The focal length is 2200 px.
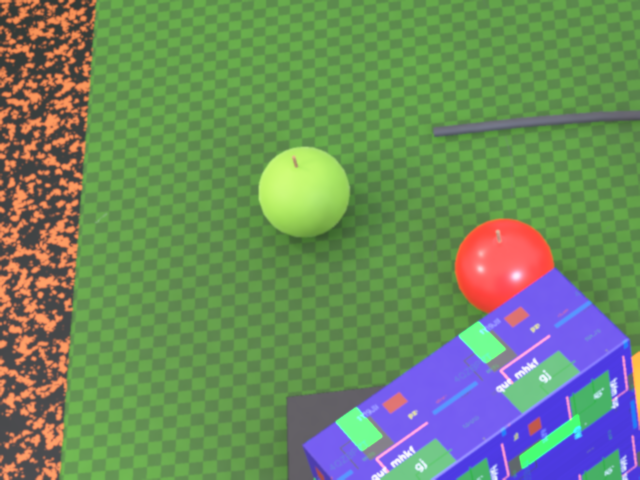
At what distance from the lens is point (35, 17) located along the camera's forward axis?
8.765 feet

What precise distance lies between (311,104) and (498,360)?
45.5 cm

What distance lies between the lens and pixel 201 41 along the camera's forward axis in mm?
1590

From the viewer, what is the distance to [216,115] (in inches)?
60.85

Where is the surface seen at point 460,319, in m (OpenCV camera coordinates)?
(0.090, 0.051, 1.407)

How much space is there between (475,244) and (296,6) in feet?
0.991

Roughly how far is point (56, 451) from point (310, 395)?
0.974 meters

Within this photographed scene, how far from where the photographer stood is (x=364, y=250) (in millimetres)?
1453

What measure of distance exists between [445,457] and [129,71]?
1.902ft

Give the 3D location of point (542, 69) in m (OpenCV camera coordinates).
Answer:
(0.154, -0.118, 1.518)

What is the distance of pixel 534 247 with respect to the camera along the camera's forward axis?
1369 millimetres

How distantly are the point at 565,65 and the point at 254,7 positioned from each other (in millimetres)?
238

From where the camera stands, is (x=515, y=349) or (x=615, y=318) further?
(x=615, y=318)

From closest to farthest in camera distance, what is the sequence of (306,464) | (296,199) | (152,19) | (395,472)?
(395,472)
(306,464)
(296,199)
(152,19)

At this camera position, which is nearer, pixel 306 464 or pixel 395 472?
pixel 395 472

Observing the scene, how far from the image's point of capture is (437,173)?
1481 millimetres

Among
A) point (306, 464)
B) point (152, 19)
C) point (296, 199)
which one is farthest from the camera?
point (152, 19)

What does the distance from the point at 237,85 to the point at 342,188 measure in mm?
159

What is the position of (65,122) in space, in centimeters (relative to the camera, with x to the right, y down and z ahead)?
(-29.7, -13.7, 256.2)

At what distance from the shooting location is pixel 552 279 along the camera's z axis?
114.3 cm

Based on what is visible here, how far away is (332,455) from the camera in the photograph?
3.621 feet

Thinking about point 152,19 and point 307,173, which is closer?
point 307,173

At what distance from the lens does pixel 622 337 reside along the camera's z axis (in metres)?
1.115
